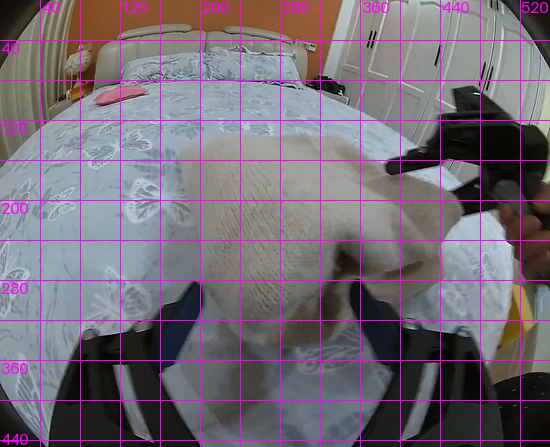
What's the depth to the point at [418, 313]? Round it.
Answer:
16 centimetres
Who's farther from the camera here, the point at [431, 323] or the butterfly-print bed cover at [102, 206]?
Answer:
the butterfly-print bed cover at [102, 206]
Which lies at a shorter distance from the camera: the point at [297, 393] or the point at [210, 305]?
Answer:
the point at [297, 393]
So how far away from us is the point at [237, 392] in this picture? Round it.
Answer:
10 centimetres
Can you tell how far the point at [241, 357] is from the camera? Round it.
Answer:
12 centimetres
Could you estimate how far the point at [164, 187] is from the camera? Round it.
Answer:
23 centimetres
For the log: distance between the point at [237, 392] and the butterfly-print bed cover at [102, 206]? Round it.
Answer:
23 centimetres
